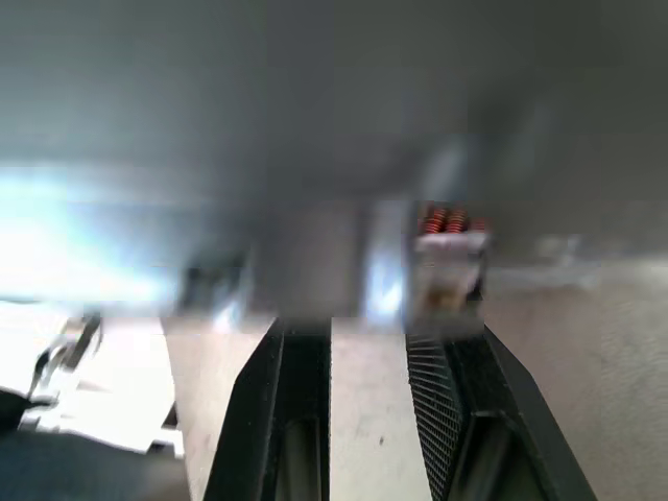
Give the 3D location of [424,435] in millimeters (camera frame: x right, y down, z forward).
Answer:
(18, 35, 77)

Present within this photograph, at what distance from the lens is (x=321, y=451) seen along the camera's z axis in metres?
0.061

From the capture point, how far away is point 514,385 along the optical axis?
64 mm

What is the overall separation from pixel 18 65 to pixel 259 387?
101 mm

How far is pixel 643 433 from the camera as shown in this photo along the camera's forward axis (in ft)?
0.256

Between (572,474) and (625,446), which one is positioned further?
(625,446)

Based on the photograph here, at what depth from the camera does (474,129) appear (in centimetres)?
9.5

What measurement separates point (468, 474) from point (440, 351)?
1.9 centimetres

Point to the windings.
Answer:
(449, 220)

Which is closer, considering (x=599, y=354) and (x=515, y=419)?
(x=515, y=419)

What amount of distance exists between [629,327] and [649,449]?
0.075 feet

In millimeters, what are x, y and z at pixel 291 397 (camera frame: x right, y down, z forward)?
(-6, 22, 63)

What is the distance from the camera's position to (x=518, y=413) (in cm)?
6.1

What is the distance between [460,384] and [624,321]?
4.6 cm

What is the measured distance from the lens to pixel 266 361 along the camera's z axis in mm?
68

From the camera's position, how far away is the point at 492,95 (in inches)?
3.71

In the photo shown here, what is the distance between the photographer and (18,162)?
0.105m
